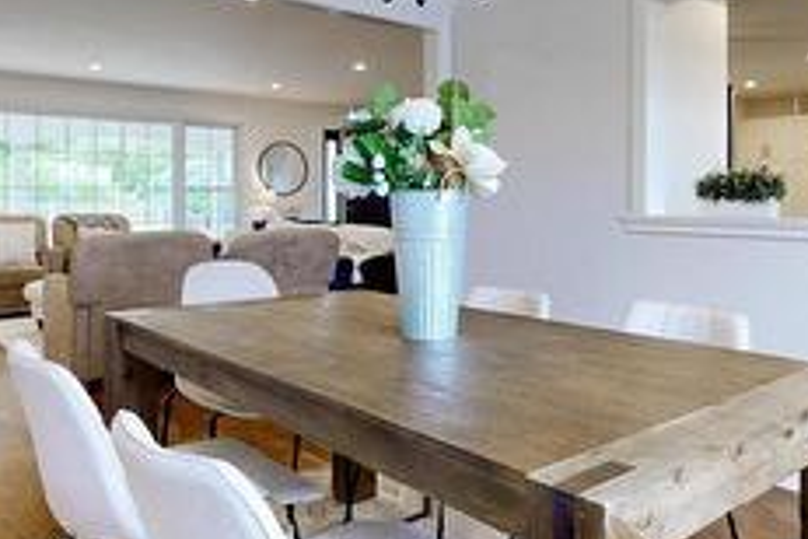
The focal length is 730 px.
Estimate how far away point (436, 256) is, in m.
1.746
